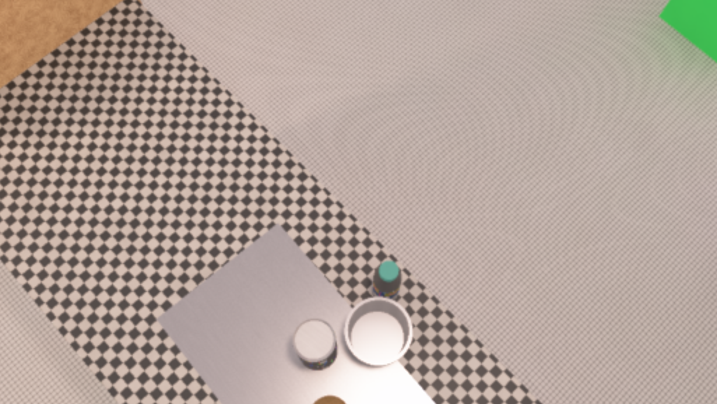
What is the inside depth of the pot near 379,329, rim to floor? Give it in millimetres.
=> 72
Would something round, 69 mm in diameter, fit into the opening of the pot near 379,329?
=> yes
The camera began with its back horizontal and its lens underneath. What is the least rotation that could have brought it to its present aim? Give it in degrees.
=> 20
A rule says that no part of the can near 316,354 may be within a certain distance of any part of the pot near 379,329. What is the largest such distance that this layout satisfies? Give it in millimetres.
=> 15
